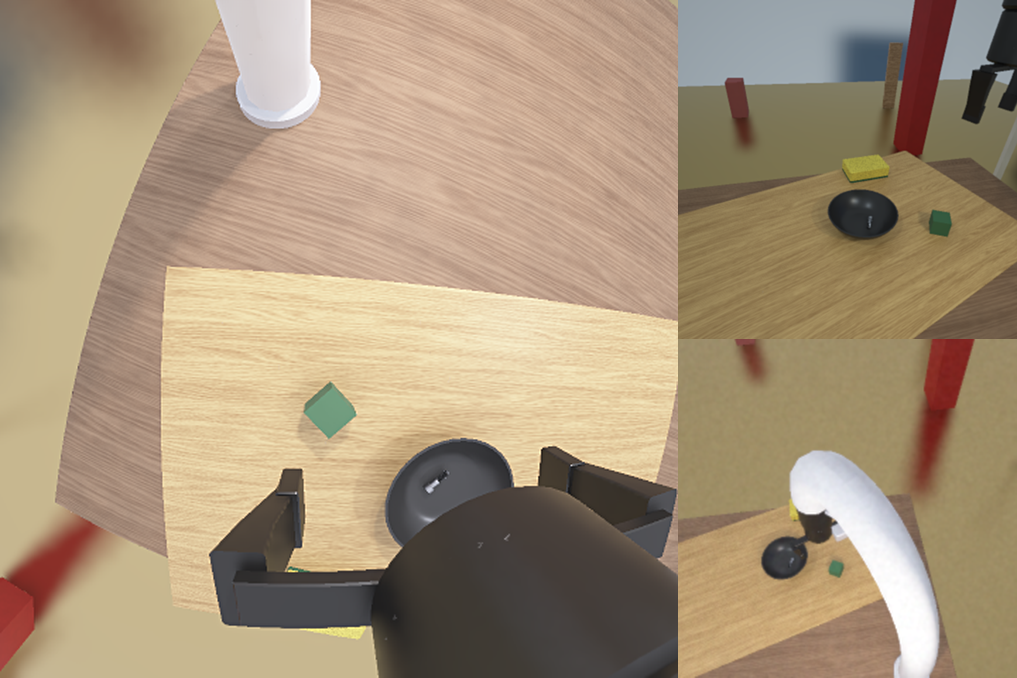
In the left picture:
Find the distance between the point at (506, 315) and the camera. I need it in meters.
The point at (506, 315) sits about 0.422 m away.
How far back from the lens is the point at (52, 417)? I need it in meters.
Approximately 1.176 m.
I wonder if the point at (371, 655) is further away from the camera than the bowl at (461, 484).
yes
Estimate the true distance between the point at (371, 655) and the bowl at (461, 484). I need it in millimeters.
1453 mm
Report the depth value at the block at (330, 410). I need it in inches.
It's 15.0 in away.
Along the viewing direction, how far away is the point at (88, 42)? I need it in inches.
Depth: 41.8 in.
